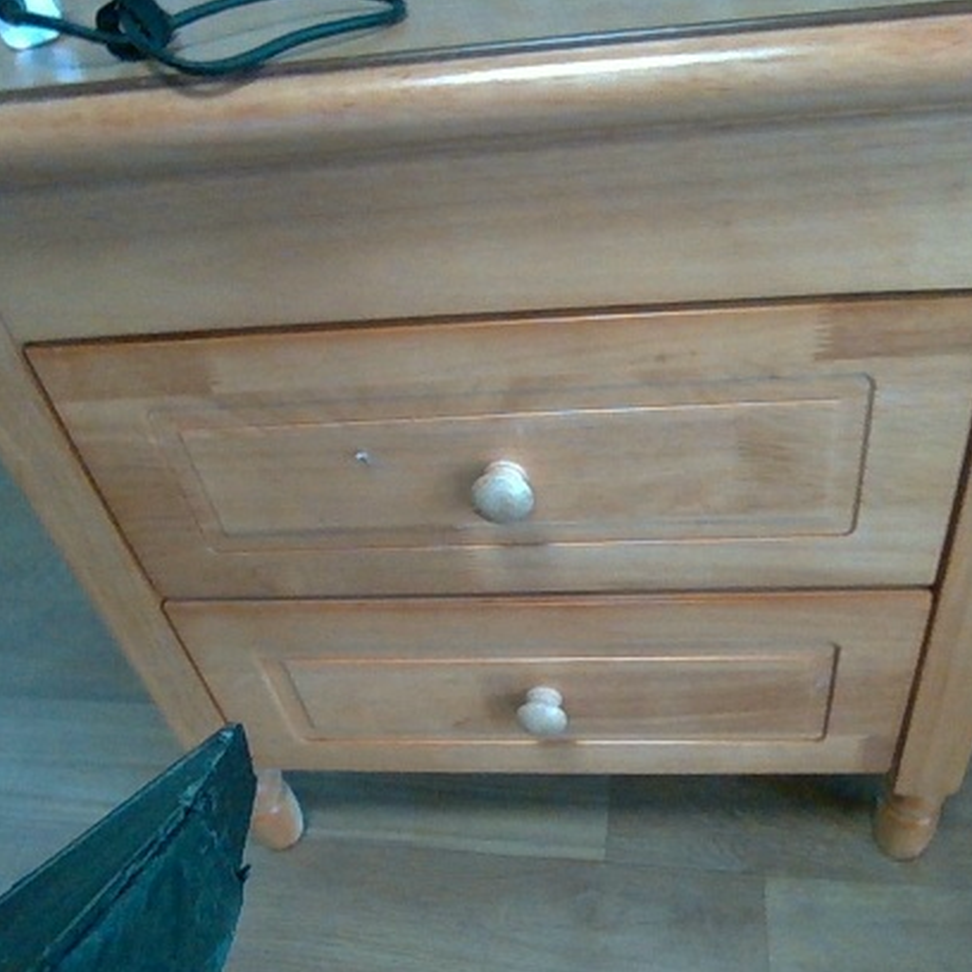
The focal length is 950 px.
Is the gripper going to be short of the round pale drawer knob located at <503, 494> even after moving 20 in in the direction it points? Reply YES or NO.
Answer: NO
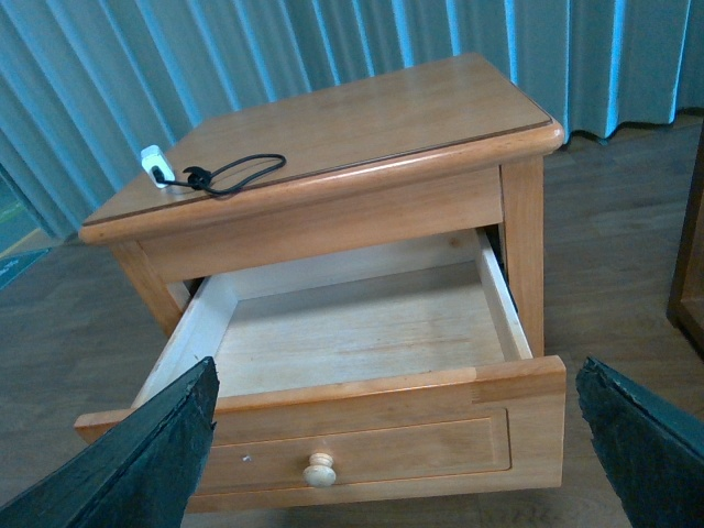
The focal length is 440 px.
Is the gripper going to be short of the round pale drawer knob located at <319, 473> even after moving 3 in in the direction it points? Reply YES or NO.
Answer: YES
